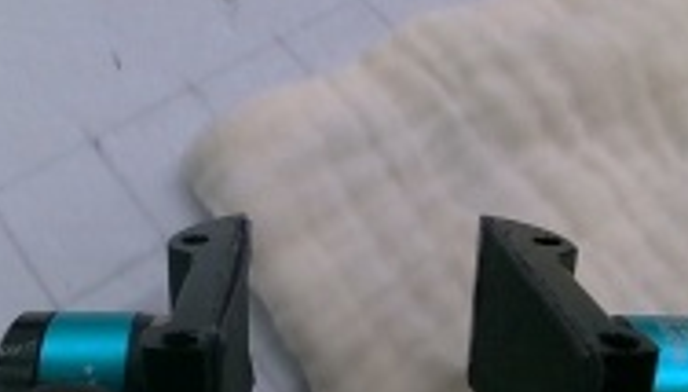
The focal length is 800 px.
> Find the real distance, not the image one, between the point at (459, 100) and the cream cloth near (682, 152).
roughly 41 mm
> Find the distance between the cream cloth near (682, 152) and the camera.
roughly 147 mm
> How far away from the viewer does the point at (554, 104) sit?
roughly 149 mm
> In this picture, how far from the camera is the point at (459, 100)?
roughly 147 mm
